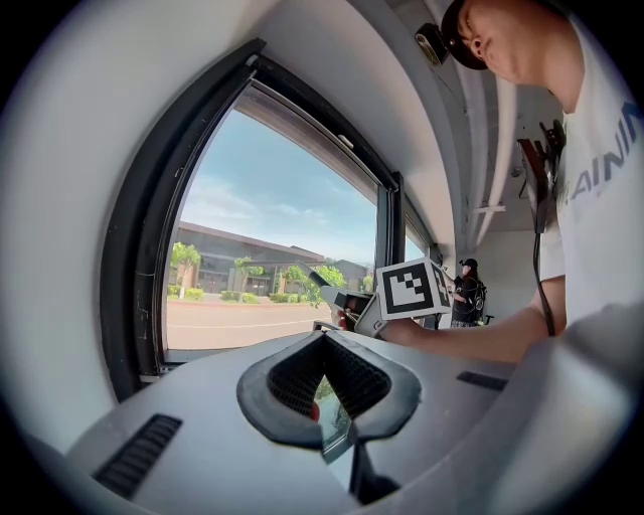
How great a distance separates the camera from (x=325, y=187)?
560 millimetres

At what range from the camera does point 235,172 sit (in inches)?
13.40

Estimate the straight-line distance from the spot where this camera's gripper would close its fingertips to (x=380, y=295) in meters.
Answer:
0.09

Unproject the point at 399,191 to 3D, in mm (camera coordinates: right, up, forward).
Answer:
(432, 368, 768)

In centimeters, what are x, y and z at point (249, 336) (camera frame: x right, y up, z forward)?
(-20.1, -21.7, 36.3)

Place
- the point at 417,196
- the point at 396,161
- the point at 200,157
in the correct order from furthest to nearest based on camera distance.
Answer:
the point at 417,196 → the point at 396,161 → the point at 200,157

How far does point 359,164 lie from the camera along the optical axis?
686 mm

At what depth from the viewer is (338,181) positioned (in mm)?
610

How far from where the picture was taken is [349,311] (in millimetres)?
214

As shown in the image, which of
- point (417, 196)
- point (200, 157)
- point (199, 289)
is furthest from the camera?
point (417, 196)

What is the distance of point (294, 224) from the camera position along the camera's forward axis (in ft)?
1.55

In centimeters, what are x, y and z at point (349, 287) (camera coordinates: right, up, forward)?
(11.6, -13.4, 65.5)

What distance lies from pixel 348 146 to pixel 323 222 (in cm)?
31.6

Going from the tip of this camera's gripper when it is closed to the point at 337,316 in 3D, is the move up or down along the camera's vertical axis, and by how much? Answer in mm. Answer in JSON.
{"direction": "down", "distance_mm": 60}

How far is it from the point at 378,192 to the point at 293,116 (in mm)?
587

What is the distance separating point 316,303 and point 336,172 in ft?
1.77

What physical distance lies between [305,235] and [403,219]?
568 mm

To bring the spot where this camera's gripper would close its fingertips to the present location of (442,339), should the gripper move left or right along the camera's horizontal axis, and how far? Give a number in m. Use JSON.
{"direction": "right", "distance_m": 0.149}

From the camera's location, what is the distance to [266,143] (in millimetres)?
390

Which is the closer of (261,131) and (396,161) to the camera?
(261,131)

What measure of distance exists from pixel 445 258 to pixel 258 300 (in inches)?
131.45

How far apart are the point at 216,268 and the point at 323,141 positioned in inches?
24.15

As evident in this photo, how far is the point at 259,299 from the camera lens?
392 mm

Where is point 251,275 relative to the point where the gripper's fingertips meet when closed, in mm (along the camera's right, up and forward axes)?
(-199, 5, 270)

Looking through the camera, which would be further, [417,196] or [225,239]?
[417,196]

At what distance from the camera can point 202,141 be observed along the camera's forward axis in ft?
0.67
